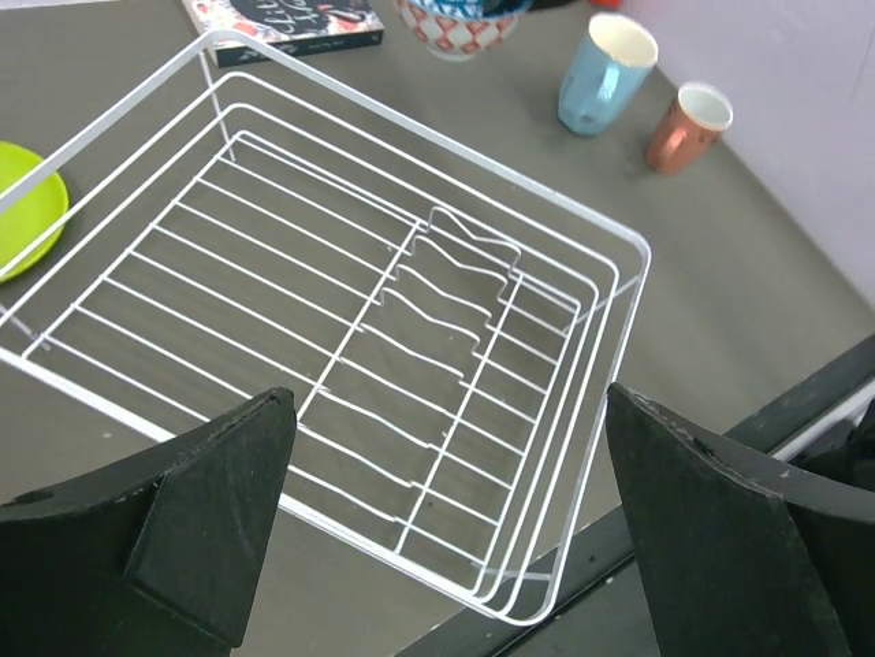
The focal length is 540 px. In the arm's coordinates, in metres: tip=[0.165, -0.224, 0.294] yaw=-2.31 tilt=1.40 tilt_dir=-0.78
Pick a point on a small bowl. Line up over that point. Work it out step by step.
Small bowl: pixel (454, 30)
Spot straight below the gripper: (358, 542)
Error right in the image ≈ 0.028 m
Error up in the image ≈ 0.349 m
Image right, in the arm's axes = (cos(yaw), sin(yaw)) = (cos(-2.31), sin(-2.31)) = (-0.674, -0.739)
Image up, in the arm's axes = (-sin(yaw), cos(yaw)) = (0.739, -0.674)
Move = error right * image right + error up * image up = 0.028 * (-0.674, -0.739) + 0.349 * (0.739, -0.674) = (0.239, -0.256) m
Goal = tip + move = (0.165, -0.224) + (0.239, -0.256) = (0.404, -0.480) m
Distance to move = sqrt(0.239^2 + (-0.256)^2) = 0.350 m
Lined up before moving (within 0.02 m)? 0.350 >= 0.02, so no
